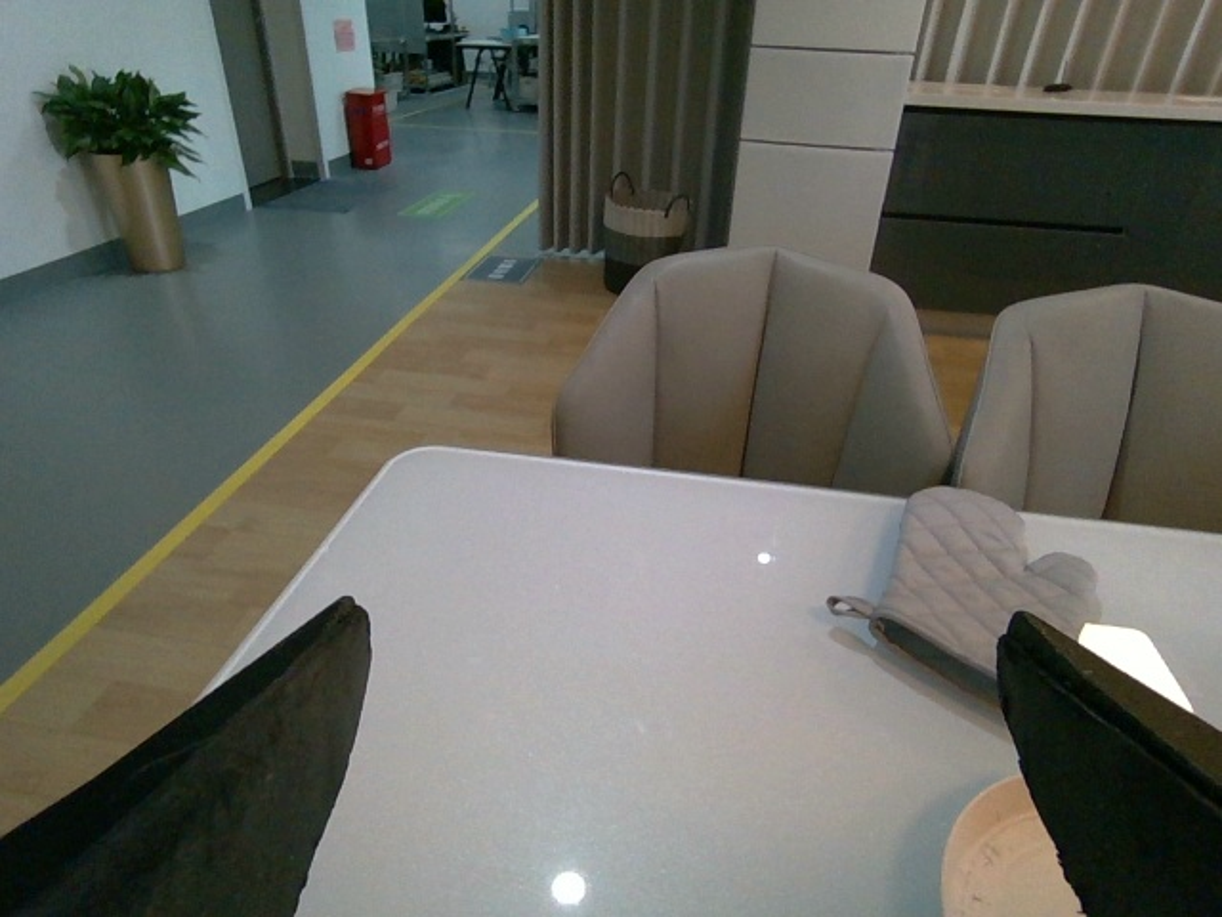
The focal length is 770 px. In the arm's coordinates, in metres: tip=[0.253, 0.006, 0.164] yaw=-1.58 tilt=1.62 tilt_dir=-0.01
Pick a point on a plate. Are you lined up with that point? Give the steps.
Plate: at (999, 864)
Where the gripper would land if it went straight down: below the picture
Offset right in the picture ~ 0.221 m
Offset up in the picture ~ 0.194 m
Picture right, in the arm's axes = (cos(yaw), sin(yaw)) = (cos(-1.58), sin(-1.58)) = (-0.009, -1.000)
Picture up, in the arm's axes = (-sin(yaw), cos(yaw)) = (1.000, -0.009)
Move = offset right * picture right + offset up * picture up = 0.221 * (-0.009, -1.000) + 0.194 * (1.000, -0.009) = (0.192, -0.223) m
New position = tip + move = (0.253, 0.006) + (0.192, -0.223) = (0.445, -0.217) m
Distance to move = sqrt(0.192**2 + (-0.223)**2) = 0.294 m
Lined up (within 0.02 m)? 0.294 >= 0.02, so no
